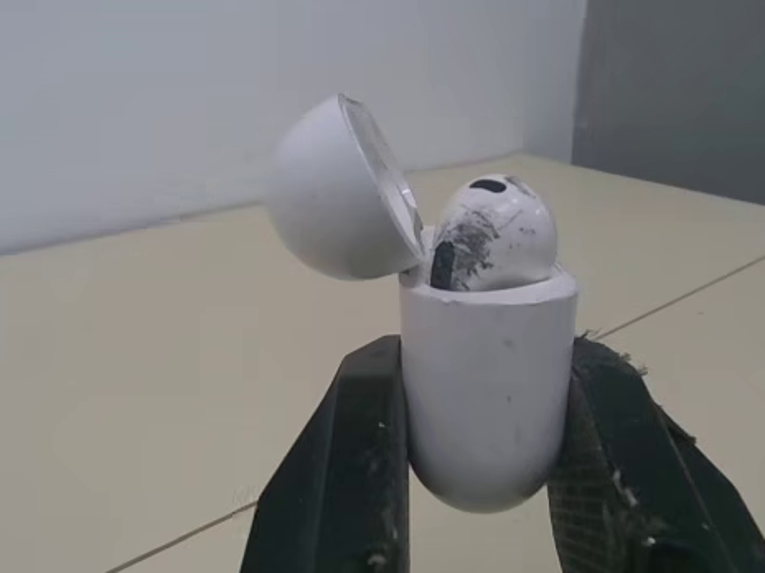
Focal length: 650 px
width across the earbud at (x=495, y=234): 1.4 centimeters
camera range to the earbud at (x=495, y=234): 7.1 centimeters
